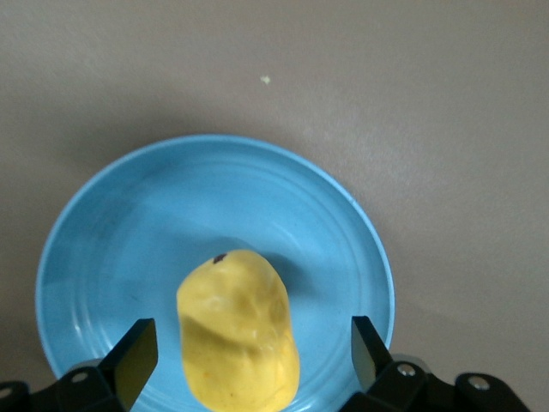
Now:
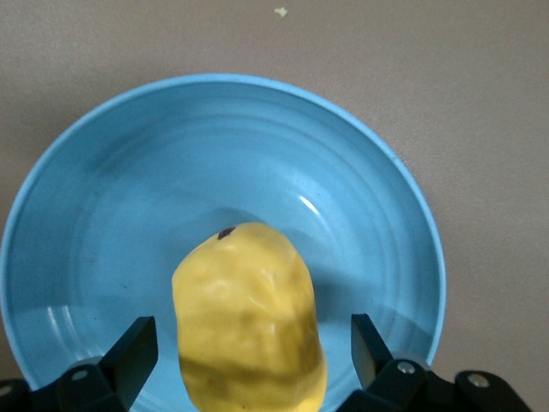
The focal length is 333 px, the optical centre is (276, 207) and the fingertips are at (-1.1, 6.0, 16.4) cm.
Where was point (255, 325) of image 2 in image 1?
[241, 330]
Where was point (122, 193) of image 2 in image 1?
[134, 223]
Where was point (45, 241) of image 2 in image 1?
[71, 262]
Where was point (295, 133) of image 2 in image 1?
[276, 177]
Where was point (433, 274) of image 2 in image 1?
[386, 290]
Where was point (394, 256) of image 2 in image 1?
[356, 275]
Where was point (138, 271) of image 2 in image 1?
[147, 285]
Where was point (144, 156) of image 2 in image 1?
[153, 193]
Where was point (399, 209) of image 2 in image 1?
[359, 238]
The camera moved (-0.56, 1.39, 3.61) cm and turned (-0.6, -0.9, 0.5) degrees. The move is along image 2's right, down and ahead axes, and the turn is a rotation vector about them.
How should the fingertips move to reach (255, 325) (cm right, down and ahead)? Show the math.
Same point in image 1: (241, 330)
Lens distortion: small
Without the rotation = (241, 330) rotated by (0.6, 0.9, -0.5) degrees = (247, 326)
Shift in x = 247 - 255 = -8 px, too small to triangulate
Depth by eye ≈ 11.5 cm
Right of the camera = (x - centre x) × depth / focal length = (255 - 276) × 11.5 / 333 = -0.7 cm
Down from the camera = (y - centre y) × depth / focal length = (325 - 207) × 11.5 / 333 = 4.1 cm
From the fingertips = (right, down, depth) - fingertips = (-0.7, 4.1, 11.5) - (-1.1, 6.0, 16.4) = (0.4, -1.9, -4.9) cm
Between the fingers? no
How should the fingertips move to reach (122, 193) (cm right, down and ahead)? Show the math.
Same point in image 1: (134, 223)
Lens distortion: small
Without the rotation = (134, 223) rotated by (0.6, 0.9, -0.5) degrees = (140, 221)
Shift in y = 221 - 193 = 28 px
Pixels from centre = 221 - 207 = 14 px
Depth = (focal length × move down - pixels from centre × move ahead) / shift = (333 × 1.39 - 14 × 3.61) / 28 = (462.87 - 50.54) / 28 = 412.33 / 28 = 14.7 cm
Right of the camera = (x - centre x) × depth / focal length = (122 - 276) × 14.7 / 333 = -6.8 cm
Down from the camera = (y - centre y) × depth / focal length = (193 - 207) × 14.7 / 333 = -0.6 cm
From the fingertips = (right, down, depth) - fingertips = (-6.8, -0.6, 14.7) - (-1.1, 6.0, 16.4) = (-5.7, -6.6, -1.7) cm
Between the fingers? no
